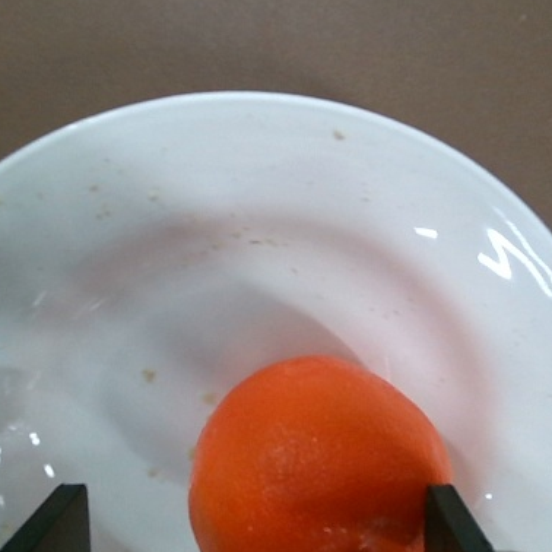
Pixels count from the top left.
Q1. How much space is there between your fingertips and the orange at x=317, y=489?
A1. ~1.4 in

